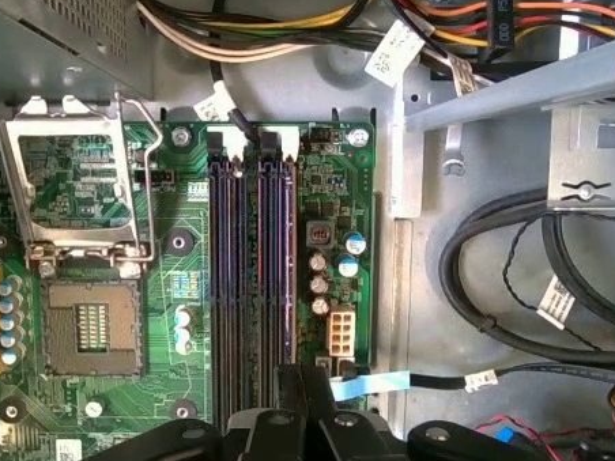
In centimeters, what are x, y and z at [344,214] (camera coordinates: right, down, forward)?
(1.5, -0.7, 22.5)

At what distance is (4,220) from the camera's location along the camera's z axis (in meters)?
0.21

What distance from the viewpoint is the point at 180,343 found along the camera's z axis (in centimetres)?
22.6

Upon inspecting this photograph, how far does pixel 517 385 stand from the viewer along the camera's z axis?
253 millimetres

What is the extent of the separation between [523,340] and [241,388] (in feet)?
0.40

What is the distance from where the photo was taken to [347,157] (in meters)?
0.22

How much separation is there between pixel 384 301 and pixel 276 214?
2.57 inches

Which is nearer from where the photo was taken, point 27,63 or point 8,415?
point 27,63

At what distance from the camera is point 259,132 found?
217mm

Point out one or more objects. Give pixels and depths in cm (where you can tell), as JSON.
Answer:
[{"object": "capacitors", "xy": [319, 263], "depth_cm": 21.5}, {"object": "flat blue-tipped cable", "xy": [372, 382]}, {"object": "CPU socket", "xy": [93, 314], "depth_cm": 22.1}]

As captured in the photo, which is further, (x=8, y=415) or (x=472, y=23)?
(x=8, y=415)

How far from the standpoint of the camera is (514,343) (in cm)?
23.6

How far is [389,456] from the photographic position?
0.10 meters

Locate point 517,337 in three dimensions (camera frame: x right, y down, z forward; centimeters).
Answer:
(9.0, 4.6, 23.6)

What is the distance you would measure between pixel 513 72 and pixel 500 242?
7.7cm

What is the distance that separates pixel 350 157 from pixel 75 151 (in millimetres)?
113

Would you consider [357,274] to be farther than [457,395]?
No

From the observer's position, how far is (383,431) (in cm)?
11.7
